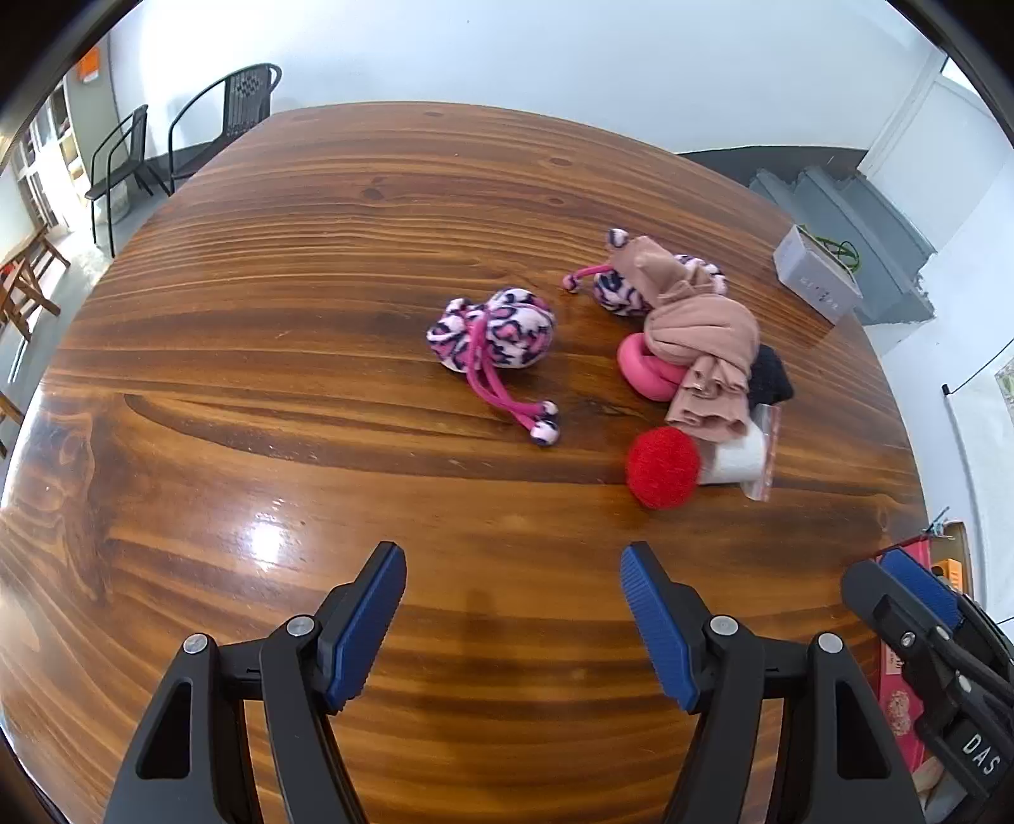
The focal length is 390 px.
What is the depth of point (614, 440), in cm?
21.7
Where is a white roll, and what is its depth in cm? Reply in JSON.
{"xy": [734, 461], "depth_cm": 18.8}
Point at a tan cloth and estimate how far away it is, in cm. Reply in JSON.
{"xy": [705, 333], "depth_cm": 17.6}
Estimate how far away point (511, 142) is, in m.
0.378
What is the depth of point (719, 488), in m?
0.216
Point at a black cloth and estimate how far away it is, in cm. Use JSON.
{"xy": [769, 381], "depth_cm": 20.1}
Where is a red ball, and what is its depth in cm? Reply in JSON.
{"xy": [663, 461], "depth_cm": 17.5}
